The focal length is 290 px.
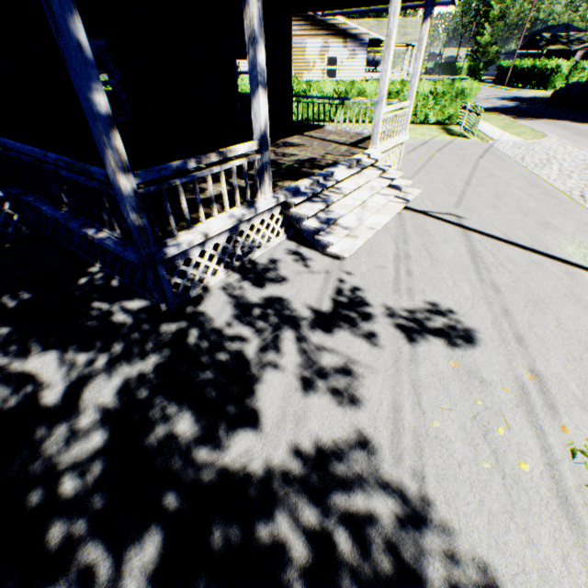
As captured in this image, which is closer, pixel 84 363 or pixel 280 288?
pixel 84 363

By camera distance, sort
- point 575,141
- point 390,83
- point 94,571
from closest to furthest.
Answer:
point 94,571 → point 575,141 → point 390,83

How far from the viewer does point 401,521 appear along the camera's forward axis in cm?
253

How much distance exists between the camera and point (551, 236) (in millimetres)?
6602

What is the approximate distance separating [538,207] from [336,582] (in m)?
9.61

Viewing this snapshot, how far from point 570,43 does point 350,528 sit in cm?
7936

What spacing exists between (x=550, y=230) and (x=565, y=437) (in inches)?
226

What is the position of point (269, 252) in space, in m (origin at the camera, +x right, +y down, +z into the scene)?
(-0.51, -0.88, 6.16)

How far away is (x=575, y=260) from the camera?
5.80 m

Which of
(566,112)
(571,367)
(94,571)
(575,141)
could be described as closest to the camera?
(94,571)

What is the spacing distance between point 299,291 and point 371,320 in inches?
52.0

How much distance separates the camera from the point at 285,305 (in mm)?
4801

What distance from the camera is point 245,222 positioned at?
5430 millimetres

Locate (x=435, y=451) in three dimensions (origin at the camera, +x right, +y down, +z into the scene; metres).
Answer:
(1.44, 1.60, 2.98)

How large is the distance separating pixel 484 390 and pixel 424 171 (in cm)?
934

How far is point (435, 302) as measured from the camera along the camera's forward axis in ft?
15.8

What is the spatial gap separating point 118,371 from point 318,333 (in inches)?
107

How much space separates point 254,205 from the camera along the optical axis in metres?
5.35

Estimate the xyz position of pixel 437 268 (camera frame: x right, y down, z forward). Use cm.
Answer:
(275, -48, 561)

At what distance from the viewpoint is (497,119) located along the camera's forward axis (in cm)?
1905

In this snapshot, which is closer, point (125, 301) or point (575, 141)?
point (125, 301)

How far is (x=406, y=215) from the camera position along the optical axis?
298 inches

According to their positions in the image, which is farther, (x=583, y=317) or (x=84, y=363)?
(x=583, y=317)
